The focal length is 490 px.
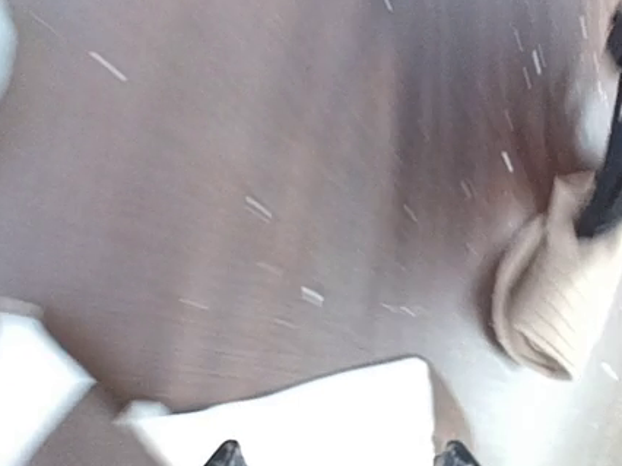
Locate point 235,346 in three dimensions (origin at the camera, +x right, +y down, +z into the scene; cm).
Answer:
(-3.6, 5.4, 22.8)

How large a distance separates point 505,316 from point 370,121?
0.379 feet

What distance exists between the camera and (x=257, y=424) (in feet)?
0.72

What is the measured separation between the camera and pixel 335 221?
0.763 ft

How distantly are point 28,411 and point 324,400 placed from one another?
0.14 metres

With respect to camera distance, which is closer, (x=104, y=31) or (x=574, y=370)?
(x=574, y=370)

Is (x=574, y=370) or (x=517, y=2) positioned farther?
(x=517, y=2)

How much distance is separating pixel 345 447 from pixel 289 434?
0.03 meters

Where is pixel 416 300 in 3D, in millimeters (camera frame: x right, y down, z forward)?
(50, 32, 229)

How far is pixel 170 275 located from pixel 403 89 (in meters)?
0.15

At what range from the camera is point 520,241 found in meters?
0.23

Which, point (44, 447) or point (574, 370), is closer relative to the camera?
point (574, 370)

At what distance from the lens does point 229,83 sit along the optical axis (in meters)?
0.24

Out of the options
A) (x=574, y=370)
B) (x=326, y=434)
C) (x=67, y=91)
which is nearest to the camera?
(x=574, y=370)

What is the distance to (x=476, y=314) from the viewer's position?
22.8 cm

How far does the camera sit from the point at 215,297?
23.0 cm

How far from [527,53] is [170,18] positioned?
19.7cm

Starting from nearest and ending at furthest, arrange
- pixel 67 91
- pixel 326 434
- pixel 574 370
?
1. pixel 574 370
2. pixel 326 434
3. pixel 67 91

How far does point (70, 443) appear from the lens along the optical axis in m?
0.22

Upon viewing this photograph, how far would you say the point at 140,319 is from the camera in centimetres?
22.9

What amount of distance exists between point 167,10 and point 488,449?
28.6 cm

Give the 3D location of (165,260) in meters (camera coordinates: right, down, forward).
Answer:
(-0.070, 0.014, 0.232)

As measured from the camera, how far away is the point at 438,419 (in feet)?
0.73
